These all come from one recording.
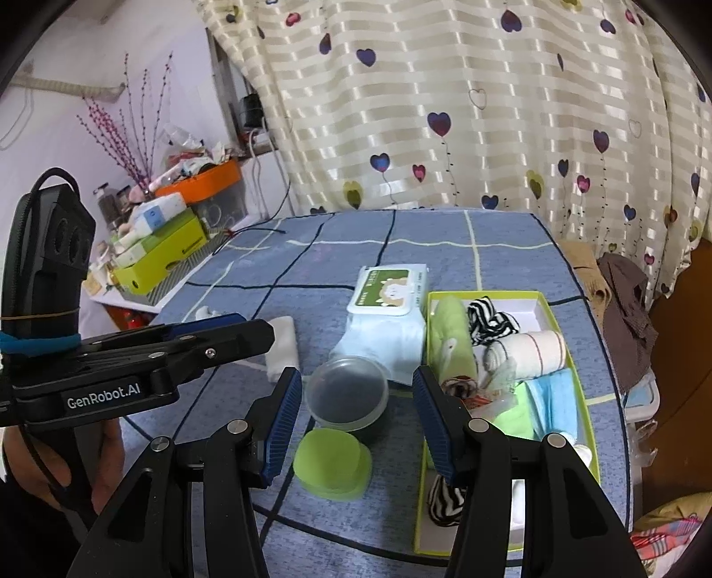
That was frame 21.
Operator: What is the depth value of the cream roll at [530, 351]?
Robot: roughly 216 mm
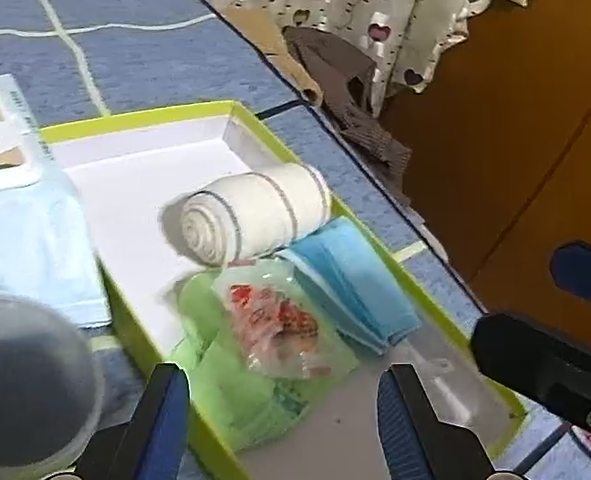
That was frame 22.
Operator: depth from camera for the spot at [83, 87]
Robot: roughly 392 mm
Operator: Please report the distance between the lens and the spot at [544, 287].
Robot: roughly 1030 mm
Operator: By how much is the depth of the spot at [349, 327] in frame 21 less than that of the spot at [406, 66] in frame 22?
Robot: 764 mm
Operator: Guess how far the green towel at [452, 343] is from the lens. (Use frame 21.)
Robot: roughly 237 mm
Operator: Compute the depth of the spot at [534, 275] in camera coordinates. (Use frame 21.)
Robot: roughly 359 mm
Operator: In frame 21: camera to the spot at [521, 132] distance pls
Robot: roughly 472 mm
